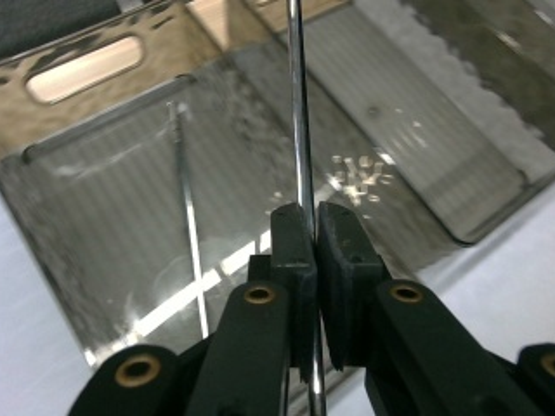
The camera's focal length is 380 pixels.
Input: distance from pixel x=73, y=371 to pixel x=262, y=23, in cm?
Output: Estimated: 26.1 cm.
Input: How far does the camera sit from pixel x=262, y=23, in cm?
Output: 26.4 cm from the camera.
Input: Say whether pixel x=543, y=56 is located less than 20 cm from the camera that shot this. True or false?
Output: False
